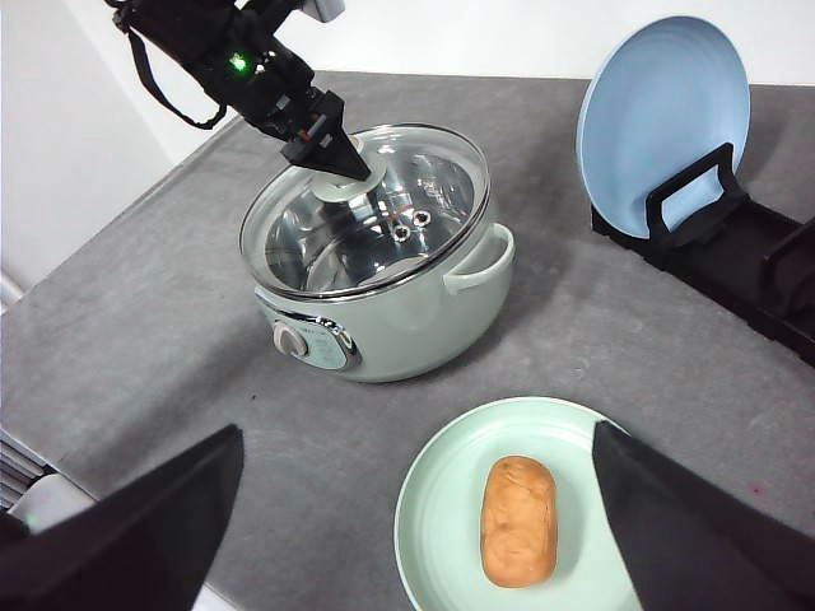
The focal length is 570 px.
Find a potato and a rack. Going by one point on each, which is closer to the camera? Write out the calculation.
Potato: at (518, 519), depth ~ 38.6 cm
Rack: at (739, 255), depth ~ 54.3 cm
Depths: 38.6 < 54.3
Answer: potato
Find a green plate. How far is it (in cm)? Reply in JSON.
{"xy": [433, 511], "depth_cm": 45.3}
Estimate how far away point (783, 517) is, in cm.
39.6
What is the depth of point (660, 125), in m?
0.56
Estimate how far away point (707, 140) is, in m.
0.57
